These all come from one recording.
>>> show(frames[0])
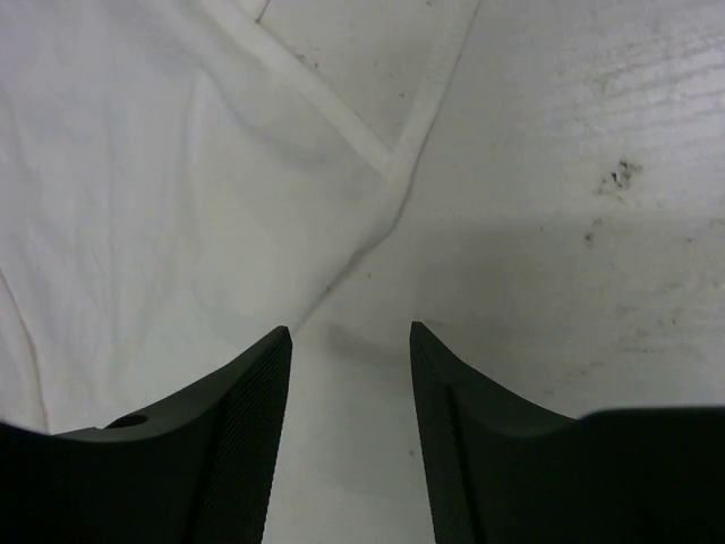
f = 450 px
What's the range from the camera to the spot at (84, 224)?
Roughly 25.2 cm.
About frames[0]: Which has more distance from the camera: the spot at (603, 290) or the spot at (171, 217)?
The spot at (171, 217).
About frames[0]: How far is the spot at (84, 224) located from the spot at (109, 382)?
Roughly 9.5 cm.
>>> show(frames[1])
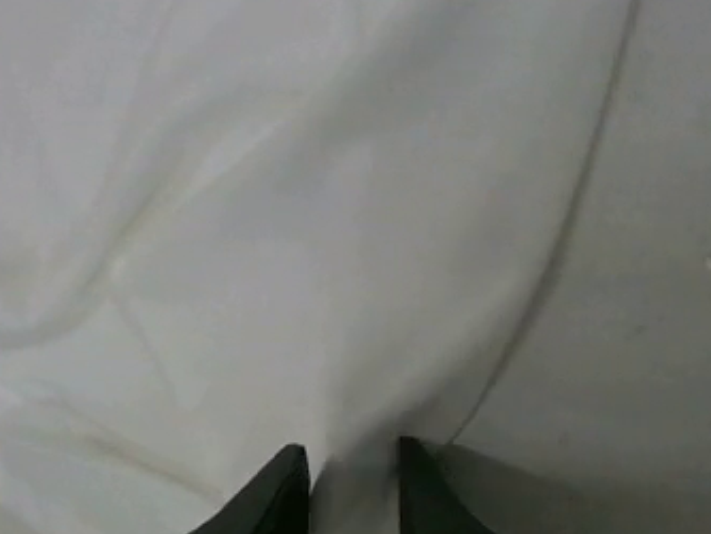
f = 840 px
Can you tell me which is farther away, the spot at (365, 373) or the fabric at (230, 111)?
The fabric at (230, 111).
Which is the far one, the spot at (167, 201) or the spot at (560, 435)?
The spot at (167, 201).
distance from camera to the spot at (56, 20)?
Roughly 23.6 cm.
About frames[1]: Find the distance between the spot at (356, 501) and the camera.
Roughly 15.4 cm.
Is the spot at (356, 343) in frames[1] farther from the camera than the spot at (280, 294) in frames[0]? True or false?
False.
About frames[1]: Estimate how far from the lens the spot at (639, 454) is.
Roughly 11.4 cm.
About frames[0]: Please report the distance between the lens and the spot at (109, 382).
Roughly 26.6 cm.
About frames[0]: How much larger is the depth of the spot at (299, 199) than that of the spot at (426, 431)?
Roughly 6.1 cm.
